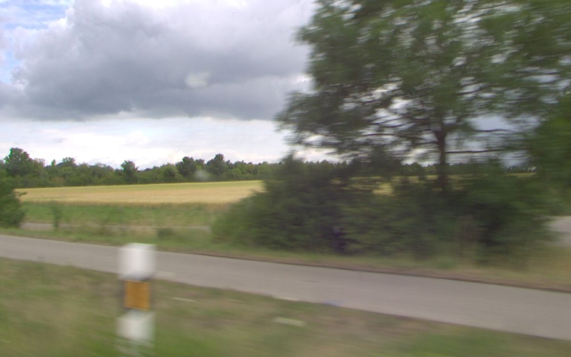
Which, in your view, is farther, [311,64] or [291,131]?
[291,131]

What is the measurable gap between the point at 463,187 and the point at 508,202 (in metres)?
1.02

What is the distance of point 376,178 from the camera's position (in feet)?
36.5

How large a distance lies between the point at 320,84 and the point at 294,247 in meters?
4.06

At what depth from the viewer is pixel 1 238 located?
14467 mm

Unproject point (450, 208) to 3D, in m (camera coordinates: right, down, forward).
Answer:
(3.47, 0.61, 10.39)

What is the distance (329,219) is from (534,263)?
4257 millimetres

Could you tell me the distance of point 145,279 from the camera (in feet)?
25.4

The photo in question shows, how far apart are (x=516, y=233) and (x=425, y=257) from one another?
1736 millimetres

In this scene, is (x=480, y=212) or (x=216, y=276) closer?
(x=216, y=276)

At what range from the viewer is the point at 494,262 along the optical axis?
9841 millimetres

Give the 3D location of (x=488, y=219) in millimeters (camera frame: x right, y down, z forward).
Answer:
(4161, 807, 10123)

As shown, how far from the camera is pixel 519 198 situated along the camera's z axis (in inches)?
385

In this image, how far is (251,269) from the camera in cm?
884

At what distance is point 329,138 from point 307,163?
1132 mm

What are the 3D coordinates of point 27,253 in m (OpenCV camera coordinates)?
(-5.44, 1.53, 11.14)

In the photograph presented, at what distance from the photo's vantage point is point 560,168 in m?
9.19

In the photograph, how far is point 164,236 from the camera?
44.7ft

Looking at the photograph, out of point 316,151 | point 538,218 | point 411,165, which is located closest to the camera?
point 538,218

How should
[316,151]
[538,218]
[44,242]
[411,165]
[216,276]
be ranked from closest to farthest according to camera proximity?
[216,276] < [538,218] < [411,165] < [316,151] < [44,242]

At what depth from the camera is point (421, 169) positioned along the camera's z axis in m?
10.9

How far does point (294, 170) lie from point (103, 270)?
4641 millimetres
